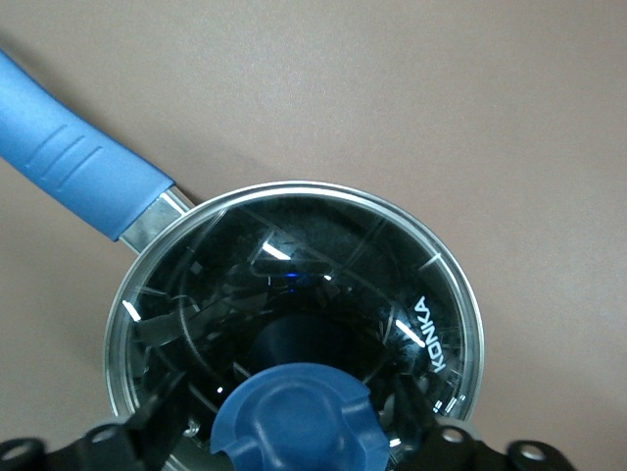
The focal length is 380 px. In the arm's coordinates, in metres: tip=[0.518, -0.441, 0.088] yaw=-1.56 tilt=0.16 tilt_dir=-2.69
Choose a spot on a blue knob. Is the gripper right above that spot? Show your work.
Blue knob: at (301, 416)
Where the gripper would land: (292, 383)
Gap right in the image ≈ 0.003 m
Gap up in the image ≈ 0.012 m (measured in the arm's xy plane; from this camera angle, the point appears below the landing spot)
Image right, in the arm's axes = (cos(yaw), sin(yaw)) = (cos(-1.56), sin(-1.56)) = (0.011, -1.000)
Image up, in the arm's axes = (-sin(yaw), cos(yaw)) = (1.000, 0.011)
Move = gap right × image right + gap up × image up = 0.003 × (0.011, -1.000) + 0.012 × (1.000, 0.011) = (0.012, -0.003) m
Goal = tip + move = (0.518, -0.441) + (0.012, -0.003) = (0.530, -0.444) m
Distance to move = √(0.012² + (-0.003)²) = 0.012 m
Lined up (within 0.02 m)? 0.012 < 0.02, so yes
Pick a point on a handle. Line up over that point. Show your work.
Handle: at (103, 182)
Where the gripper would land: (292, 383)
Gap right in the image ≈ -0.075 m
Gap up in the image ≈ 0.087 m
Image right, in the arm's axes = (cos(yaw), sin(yaw)) = (cos(-1.56), sin(-1.56)) = (0.011, -1.000)
Image up, in the arm's axes = (-sin(yaw), cos(yaw)) = (1.000, 0.011)
Move = gap right × image right + gap up × image up = -0.075 × (0.011, -1.000) + 0.087 × (1.000, 0.011) = (0.086, 0.076) m
Goal = tip + move = (0.518, -0.441) + (0.086, 0.076) = (0.604, -0.365) m
Distance to move = √(0.086² + 0.076²) = 0.115 m
Already lined up (within 0.02 m)? 0.115 ≥ 0.02, so no
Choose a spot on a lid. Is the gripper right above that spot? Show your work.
Lid: at (279, 274)
Where the gripper would land: (292, 383)
Gap right in the image ≈ -0.005 m
Gap up in the image ≈ 0.043 m
Image right, in the arm's axes = (cos(yaw), sin(yaw)) = (cos(-1.56), sin(-1.56)) = (0.011, -1.000)
Image up, in the arm's axes = (-sin(yaw), cos(yaw)) = (1.000, 0.011)
Move = gap right × image right + gap up × image up = -0.005 × (0.011, -1.000) + 0.043 × (1.000, 0.011) = (0.043, 0.005) m
Goal = tip + move = (0.518, -0.441) + (0.043, 0.005) = (0.561, -0.436) m
Distance to move = √(0.043² + 0.005²) = 0.043 m
Lined up (within 0.02 m)? 0.043 ≥ 0.02, so no
